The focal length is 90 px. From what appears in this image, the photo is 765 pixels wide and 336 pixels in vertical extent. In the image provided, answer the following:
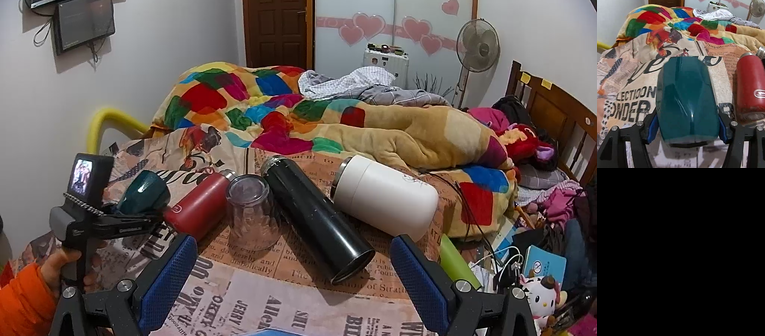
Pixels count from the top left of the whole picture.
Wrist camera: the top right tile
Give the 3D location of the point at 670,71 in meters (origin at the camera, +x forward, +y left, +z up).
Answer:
(0.096, 0.011, 0.012)

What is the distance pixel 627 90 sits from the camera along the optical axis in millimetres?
194

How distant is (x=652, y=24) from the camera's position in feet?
1.280

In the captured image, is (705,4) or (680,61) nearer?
(680,61)

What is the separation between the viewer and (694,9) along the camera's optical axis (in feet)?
2.280

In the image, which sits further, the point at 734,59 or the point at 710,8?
the point at 710,8

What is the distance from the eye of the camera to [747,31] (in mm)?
441

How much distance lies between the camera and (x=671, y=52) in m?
0.307

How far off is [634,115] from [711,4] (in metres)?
1.798

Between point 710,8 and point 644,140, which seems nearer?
point 644,140

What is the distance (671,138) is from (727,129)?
1.86 inches

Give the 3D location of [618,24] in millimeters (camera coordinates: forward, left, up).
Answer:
(1013, 1034, 944)

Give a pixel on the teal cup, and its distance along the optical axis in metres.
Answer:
[687, 99], 0.076 metres

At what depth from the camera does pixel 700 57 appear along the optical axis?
20.6 cm

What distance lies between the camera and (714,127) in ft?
0.226

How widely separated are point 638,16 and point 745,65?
1.974 ft

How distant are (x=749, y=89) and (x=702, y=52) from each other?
0.292 m

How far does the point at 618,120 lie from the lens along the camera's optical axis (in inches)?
6.53
